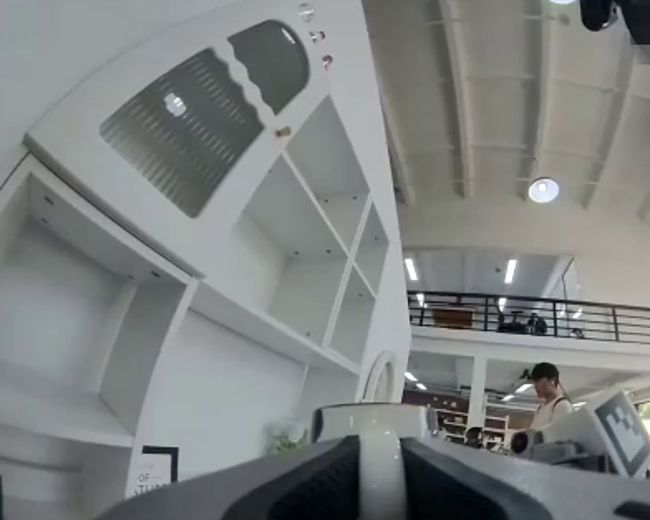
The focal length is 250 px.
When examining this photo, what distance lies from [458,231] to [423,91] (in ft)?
10.323

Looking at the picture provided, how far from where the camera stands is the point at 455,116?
4416mm

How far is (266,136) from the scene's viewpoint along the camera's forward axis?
0.490 metres

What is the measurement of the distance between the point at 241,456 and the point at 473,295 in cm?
539.5

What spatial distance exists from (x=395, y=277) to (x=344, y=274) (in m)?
1.464

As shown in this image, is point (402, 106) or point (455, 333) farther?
point (402, 106)

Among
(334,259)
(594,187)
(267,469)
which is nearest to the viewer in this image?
(267,469)

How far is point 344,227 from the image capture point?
0.906 meters

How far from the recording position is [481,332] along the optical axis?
3898 millimetres

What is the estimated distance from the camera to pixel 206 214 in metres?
0.387

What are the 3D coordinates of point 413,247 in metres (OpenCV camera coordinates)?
(2.096, -0.349, 5.764)

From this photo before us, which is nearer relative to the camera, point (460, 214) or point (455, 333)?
point (455, 333)

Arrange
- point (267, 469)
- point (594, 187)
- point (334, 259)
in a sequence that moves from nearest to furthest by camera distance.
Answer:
point (267, 469) < point (334, 259) < point (594, 187)

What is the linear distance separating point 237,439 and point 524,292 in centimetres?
684.0

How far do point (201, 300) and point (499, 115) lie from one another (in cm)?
578.5

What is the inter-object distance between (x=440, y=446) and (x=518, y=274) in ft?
22.747

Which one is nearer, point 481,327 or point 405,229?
point 481,327

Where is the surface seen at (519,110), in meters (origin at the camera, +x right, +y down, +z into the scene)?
(3.464, -3.114, 3.677)

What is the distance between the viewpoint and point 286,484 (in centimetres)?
5.7

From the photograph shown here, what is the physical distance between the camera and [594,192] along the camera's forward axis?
3.777 metres

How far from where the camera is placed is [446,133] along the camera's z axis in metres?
4.762

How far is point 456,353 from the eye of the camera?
3.887 m

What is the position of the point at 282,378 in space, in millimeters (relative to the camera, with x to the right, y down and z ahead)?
(-168, 423, 847)
